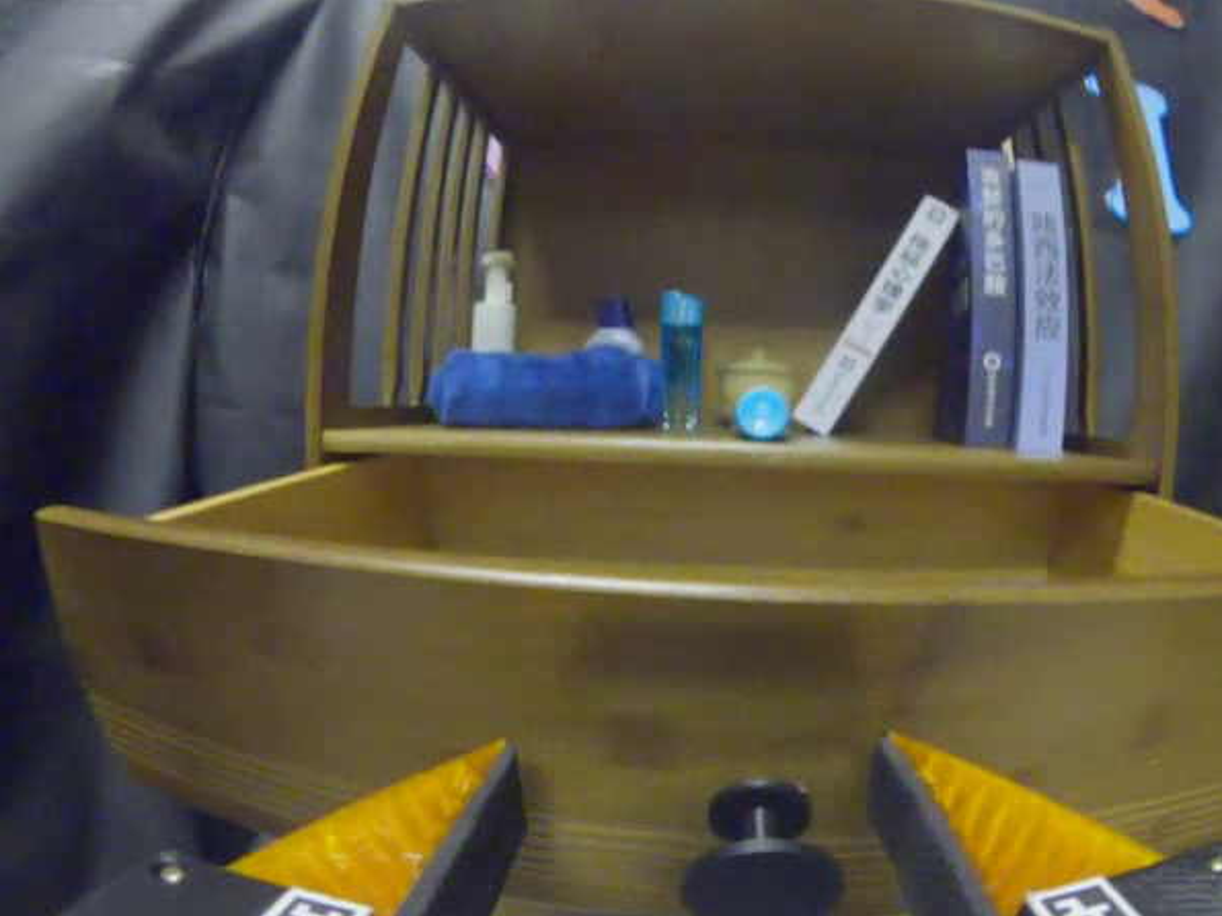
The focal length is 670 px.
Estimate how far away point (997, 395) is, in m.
0.460
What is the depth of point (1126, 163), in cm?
35.0
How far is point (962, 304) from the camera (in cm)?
50.4
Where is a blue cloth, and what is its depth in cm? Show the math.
Location: (590, 389)
Edges: (430, 388), (660, 388)
Size in pixels = 660 − 430 = 230 px
True size ≈ 16.7 cm
Depth = focal length × true size ÷ size in pixels = 670 × 16.7 ÷ 230 = 48.6 cm
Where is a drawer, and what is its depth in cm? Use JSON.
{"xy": [680, 625], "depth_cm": 14.7}
